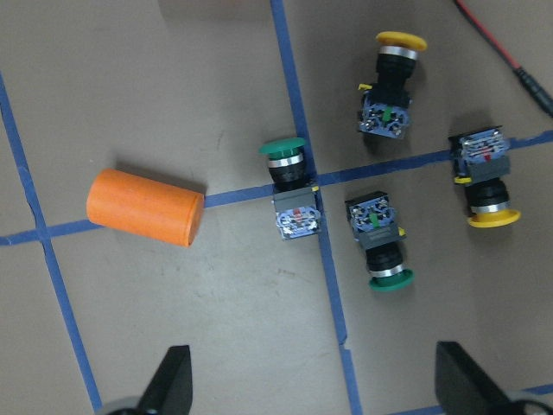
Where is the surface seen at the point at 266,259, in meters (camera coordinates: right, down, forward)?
(-0.011, 0.046, 0.360)

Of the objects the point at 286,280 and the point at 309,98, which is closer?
the point at 309,98

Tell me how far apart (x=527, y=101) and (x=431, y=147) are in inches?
3.43

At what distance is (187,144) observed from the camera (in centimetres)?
34.1

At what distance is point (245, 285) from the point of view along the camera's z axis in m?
0.364

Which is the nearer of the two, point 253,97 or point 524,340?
point 253,97

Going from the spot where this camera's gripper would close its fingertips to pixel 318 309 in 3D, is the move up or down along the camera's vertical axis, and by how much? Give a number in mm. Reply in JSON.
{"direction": "down", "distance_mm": 34}

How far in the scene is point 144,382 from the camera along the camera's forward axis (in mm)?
379

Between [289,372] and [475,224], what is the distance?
213 mm

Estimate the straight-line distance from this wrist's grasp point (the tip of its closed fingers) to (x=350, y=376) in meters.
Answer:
0.248

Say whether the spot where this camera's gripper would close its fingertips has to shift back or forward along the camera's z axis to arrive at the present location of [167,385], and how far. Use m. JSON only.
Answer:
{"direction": "back", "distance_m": 0.042}

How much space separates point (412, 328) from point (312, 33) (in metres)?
0.275

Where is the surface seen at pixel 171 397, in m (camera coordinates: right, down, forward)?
(-0.032, 0.057, 0.121)

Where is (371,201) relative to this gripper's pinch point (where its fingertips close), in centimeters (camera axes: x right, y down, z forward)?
(6.1, -6.4, 16.1)

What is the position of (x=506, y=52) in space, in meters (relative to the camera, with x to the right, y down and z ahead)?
(0.188, -0.129, 0.329)

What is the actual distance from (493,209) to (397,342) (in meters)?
0.149

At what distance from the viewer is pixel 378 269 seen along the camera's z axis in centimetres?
33.0

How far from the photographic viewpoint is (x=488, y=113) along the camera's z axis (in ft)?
1.109

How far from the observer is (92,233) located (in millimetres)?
354

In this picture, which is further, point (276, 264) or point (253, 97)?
point (276, 264)

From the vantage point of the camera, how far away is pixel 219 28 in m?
0.325

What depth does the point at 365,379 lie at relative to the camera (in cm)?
38.1

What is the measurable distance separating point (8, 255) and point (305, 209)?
0.883 feet

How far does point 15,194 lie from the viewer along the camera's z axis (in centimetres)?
34.8

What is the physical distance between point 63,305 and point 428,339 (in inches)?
13.30
